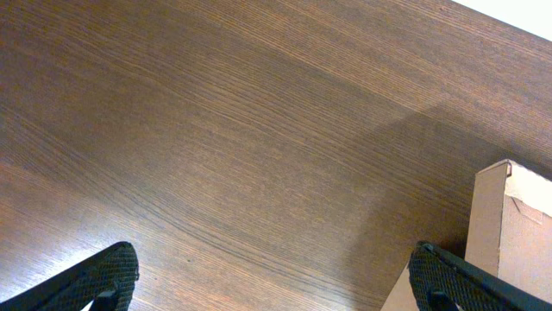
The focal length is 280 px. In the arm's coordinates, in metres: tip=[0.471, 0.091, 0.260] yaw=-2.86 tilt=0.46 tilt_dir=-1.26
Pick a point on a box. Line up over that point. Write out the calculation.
Box: pixel (509, 247)
Spot straight below the gripper: (279, 183)
Error right in the picture ≈ 0.238 m
Error up in the picture ≈ -0.058 m
Picture right, in the arm's axes = (cos(yaw), sin(yaw)) = (cos(-2.86), sin(-2.86)) = (-0.961, -0.278)
Picture up, in the arm's axes = (-sin(yaw), cos(yaw)) = (0.278, -0.961)
Move = error right × picture right + error up × picture up = 0.238 × (-0.961, -0.278) + (-0.058) × (0.278, -0.961) = (-0.245, -0.010) m
Target = tip + move = (0.471, 0.091) + (-0.245, -0.010) = (0.226, 0.081) m
Distance to move = √((-0.245)² + (-0.010)²) = 0.245 m
Lined up before moving (within 0.02 m)? 0.245 ≥ 0.02, so no
